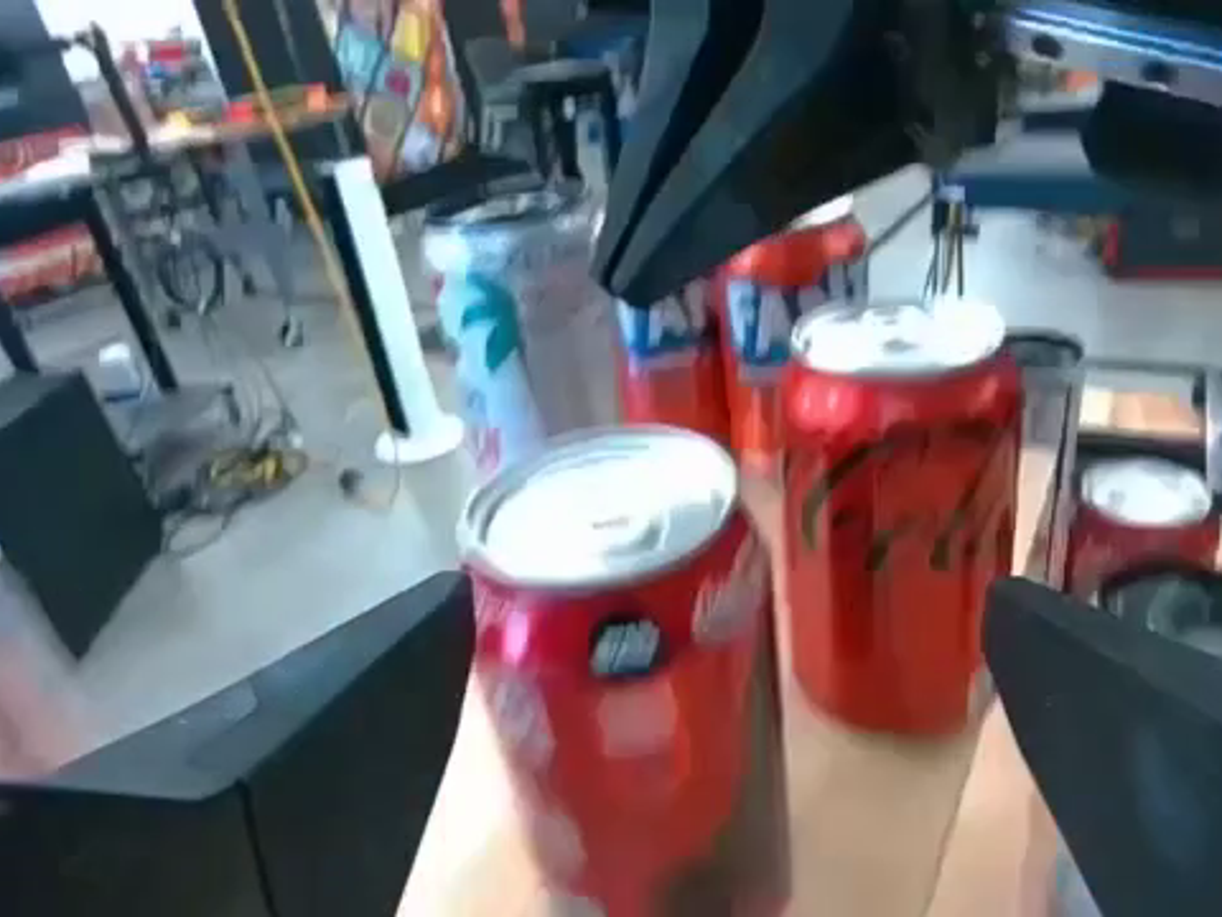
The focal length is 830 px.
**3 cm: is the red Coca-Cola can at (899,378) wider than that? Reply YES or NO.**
YES

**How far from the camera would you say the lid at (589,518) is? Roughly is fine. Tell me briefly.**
The depth of the lid at (589,518) is 16 cm.

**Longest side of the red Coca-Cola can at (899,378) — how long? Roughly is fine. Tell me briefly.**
The maximum extent of the red Coca-Cola can at (899,378) is roughly 12 cm.

